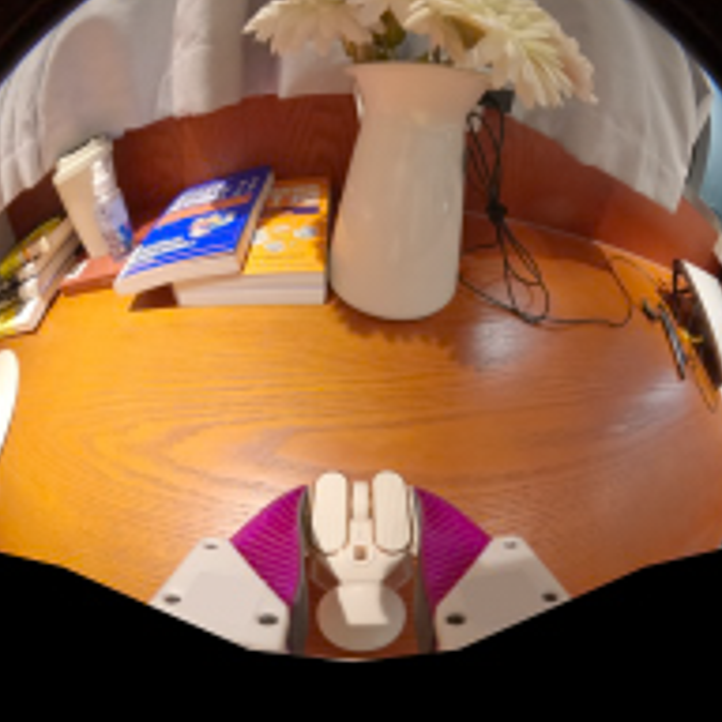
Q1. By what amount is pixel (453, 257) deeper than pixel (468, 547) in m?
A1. 0.173 meters

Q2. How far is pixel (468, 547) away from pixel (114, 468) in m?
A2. 0.250 meters

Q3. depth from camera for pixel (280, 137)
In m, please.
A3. 0.344 meters

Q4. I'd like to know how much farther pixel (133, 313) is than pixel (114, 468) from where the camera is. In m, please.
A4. 0.097 meters

